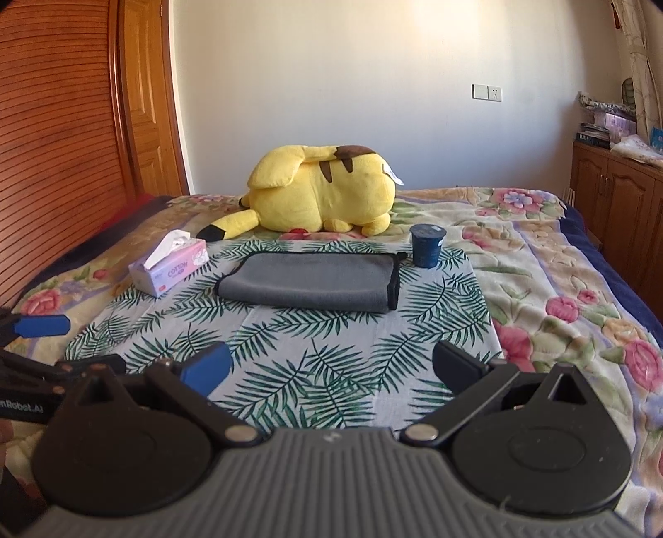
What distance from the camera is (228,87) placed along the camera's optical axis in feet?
5.09

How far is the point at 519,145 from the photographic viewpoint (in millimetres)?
1365

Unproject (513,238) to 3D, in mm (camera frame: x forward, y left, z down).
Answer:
(664, -446, -83)

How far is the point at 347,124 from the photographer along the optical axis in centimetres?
156.0

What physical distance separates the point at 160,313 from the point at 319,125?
4.803 feet

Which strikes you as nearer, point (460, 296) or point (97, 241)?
point (460, 296)

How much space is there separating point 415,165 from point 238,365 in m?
1.53

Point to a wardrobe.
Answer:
[62, 145]

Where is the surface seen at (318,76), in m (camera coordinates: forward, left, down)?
(1.444, 0.079, -1.080)

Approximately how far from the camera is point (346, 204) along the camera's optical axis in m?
0.72

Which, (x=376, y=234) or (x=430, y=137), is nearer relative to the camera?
(x=376, y=234)

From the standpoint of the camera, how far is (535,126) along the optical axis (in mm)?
1283

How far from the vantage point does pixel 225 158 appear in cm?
180.3

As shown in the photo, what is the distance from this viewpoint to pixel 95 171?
728 millimetres

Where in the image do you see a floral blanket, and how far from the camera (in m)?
(560, 290), 0.468 m

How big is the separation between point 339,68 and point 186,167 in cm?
119.3

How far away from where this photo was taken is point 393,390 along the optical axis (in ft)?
1.03

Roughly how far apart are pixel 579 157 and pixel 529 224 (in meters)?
1.09

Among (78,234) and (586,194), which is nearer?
(78,234)
